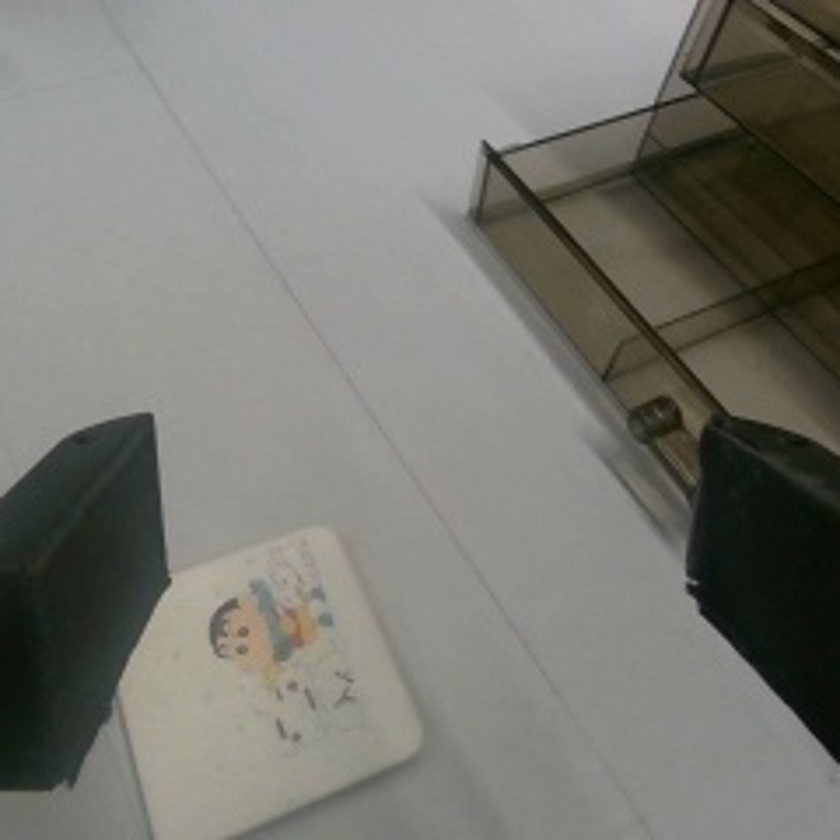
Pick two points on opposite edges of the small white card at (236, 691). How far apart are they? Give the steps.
Actual size ≈ 5.6 cm
Opposite edges: (130, 737), (378, 630)
Size in the image = √((378 - 130)² + (737 - 630)²) = 270 px
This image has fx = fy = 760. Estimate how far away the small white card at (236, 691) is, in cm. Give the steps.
Distance from the camera = focal length × actual size / size in the image = 760 × 5.6 / 270 = 15.8 cm
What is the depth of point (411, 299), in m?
0.24
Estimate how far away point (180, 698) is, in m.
0.16
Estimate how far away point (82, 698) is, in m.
0.07
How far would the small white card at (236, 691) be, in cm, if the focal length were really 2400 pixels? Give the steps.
Distance from the camera = focal length × actual size / size in the image = 2400 × 5.6 / 270 = 49.8 cm
